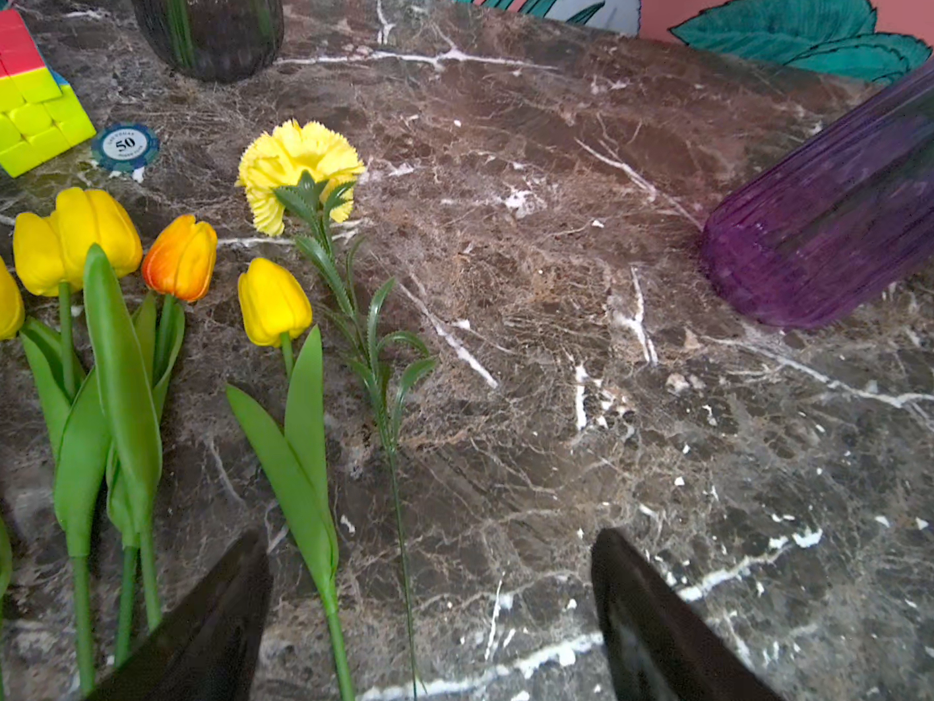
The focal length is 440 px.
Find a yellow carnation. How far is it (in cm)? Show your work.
Position in the image: (286, 152)
Opposite edges: (248, 200), (340, 134)
Span in pixels = √((340 − 248)² + (200 − 134)²) = 113 px
Actual span ≈ 6.4 cm
Distance from the camera = focal length × actual span ÷ span in pixels = 440 × 6.4 ÷ 113 = 24.9 cm
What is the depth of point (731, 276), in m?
0.316
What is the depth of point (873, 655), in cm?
23.3
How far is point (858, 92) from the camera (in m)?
0.512
